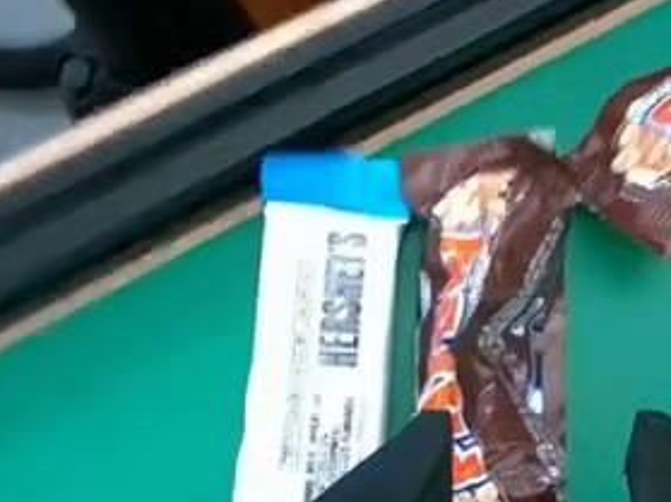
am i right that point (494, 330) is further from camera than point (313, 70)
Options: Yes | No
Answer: No
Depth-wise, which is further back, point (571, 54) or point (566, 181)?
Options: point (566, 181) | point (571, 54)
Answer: point (571, 54)
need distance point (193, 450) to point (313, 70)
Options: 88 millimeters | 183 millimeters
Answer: 88 millimeters
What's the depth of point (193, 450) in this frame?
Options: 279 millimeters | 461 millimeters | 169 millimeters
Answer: 169 millimeters
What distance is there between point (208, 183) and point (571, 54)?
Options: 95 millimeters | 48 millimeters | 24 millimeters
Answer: 95 millimeters
